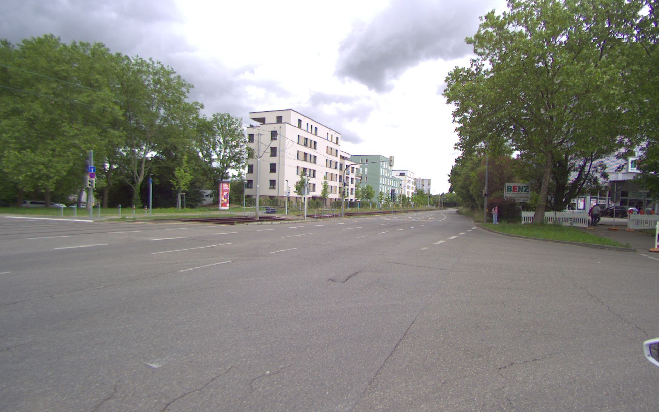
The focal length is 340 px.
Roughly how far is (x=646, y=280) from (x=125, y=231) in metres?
17.2

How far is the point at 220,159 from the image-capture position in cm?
5028

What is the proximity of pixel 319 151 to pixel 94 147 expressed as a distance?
151 feet

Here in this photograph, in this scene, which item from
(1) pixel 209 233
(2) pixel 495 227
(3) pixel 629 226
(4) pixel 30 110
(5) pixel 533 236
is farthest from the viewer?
(4) pixel 30 110

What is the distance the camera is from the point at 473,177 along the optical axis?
132ft

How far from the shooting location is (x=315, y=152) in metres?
72.7

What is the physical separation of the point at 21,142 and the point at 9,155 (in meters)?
3.08

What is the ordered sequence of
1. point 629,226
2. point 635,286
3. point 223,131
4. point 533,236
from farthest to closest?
1. point 223,131
2. point 629,226
3. point 533,236
4. point 635,286

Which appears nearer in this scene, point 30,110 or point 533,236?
point 533,236

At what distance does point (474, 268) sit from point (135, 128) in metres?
54.1

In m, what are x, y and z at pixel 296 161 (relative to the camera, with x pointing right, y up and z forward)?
(-6.95, 8.75, 65.26)

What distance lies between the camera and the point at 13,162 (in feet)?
93.8

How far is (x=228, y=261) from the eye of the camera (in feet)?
25.5

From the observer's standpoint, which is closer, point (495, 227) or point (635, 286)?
point (635, 286)

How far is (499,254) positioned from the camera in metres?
9.94

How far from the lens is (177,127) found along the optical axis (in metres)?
44.9

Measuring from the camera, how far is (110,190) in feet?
195

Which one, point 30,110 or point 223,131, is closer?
point 30,110

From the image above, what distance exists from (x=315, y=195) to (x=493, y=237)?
53.3 metres

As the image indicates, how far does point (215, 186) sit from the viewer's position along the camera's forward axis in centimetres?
5530

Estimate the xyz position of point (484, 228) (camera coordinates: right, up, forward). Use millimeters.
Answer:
(9678, -1212, 21430)

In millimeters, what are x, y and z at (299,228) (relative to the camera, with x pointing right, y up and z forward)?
(-1682, -1027, 17676)

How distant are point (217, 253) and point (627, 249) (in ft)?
48.4
